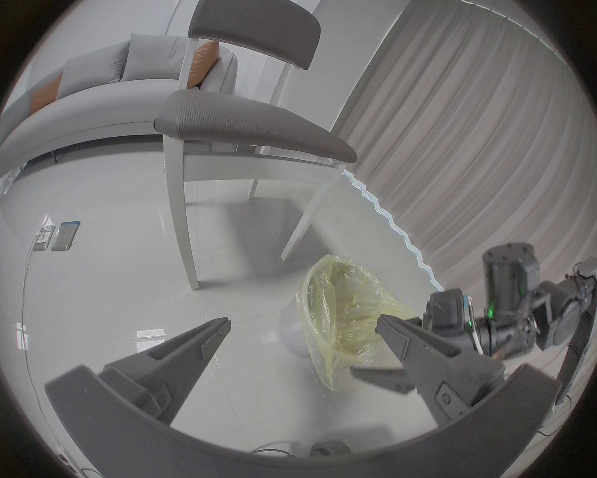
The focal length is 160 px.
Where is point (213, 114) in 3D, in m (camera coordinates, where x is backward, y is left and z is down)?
(-0.153, 0.105, -0.155)

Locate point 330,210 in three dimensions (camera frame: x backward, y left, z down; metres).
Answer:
(-1.022, -0.206, -0.187)

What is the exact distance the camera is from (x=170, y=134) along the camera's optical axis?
131 millimetres

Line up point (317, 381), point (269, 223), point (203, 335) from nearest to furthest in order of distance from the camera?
1. point (203, 335)
2. point (317, 381)
3. point (269, 223)

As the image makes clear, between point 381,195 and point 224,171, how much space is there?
1584 mm

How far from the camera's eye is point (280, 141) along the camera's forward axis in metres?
0.20

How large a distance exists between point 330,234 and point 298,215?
20.1cm

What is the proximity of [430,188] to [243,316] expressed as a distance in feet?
4.95

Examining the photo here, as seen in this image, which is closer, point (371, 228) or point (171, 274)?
point (171, 274)

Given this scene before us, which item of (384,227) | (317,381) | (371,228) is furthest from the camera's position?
(384,227)

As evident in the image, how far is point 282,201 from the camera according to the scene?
0.87m

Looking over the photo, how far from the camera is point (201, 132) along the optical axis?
0.14 metres

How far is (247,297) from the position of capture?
47.2 cm

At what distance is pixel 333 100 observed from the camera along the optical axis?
4.935 ft

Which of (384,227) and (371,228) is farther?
(384,227)

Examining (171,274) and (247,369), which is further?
(171,274)

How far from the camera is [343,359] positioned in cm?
24.2

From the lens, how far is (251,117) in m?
0.19

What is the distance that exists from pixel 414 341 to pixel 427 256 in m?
1.47

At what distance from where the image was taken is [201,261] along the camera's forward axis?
47.9cm

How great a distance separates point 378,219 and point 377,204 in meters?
0.29

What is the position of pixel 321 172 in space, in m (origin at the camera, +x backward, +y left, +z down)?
(-0.340, -0.050, -0.150)

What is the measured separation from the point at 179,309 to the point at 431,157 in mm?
1787
